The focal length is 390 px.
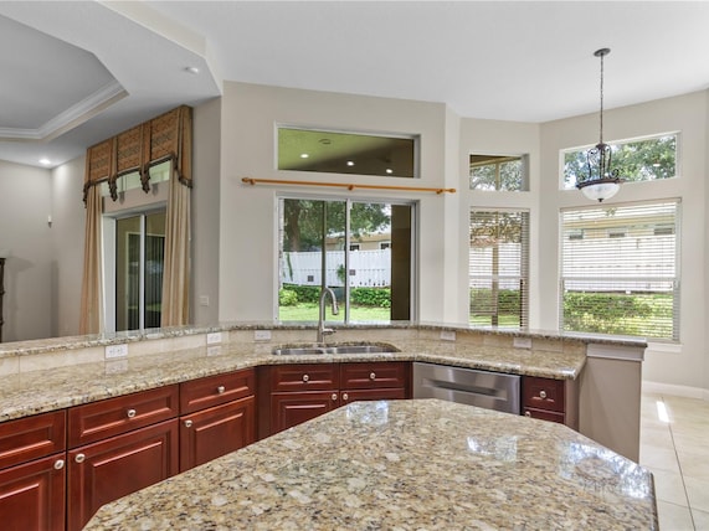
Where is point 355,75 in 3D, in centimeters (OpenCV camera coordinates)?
(1, -187, 384)

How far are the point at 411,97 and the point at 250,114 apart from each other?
1746 mm

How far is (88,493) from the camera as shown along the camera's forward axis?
1.63 meters

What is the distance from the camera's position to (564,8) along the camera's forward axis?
2.89 m

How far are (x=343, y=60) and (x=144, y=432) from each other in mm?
3302

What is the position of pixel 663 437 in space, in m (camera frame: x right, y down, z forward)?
(2.66, 1.48, 3.36)

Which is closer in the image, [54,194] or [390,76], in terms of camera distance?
[390,76]

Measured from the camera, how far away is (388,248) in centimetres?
450

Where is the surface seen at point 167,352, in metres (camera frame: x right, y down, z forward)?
(-1.18, 0.55, 2.49)

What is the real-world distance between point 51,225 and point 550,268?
7.65m

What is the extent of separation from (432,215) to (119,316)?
4.37 metres

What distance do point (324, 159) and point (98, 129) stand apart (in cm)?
283

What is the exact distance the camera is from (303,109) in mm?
4159

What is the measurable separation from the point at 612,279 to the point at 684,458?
2409 millimetres

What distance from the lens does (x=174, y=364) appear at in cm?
221

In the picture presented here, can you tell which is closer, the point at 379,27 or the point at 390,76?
the point at 379,27

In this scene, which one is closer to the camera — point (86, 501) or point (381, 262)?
point (86, 501)

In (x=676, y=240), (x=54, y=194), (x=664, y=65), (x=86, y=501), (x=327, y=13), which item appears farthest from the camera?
(x=54, y=194)

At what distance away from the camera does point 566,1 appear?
2820 mm

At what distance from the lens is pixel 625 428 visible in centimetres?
232

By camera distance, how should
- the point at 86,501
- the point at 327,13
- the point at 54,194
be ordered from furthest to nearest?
the point at 54,194 → the point at 327,13 → the point at 86,501

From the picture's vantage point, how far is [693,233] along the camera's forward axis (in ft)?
14.5

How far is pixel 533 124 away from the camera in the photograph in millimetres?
5215
